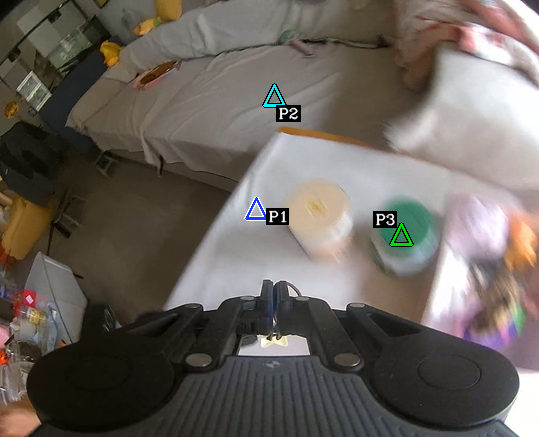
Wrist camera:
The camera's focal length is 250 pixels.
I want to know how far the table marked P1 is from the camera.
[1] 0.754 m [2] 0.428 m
[2] 0.428 m
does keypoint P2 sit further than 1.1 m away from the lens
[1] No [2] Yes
[1] No
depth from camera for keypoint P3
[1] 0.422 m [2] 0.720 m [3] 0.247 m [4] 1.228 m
[3] 0.247 m
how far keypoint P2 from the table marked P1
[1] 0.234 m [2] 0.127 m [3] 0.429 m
[3] 0.429 m
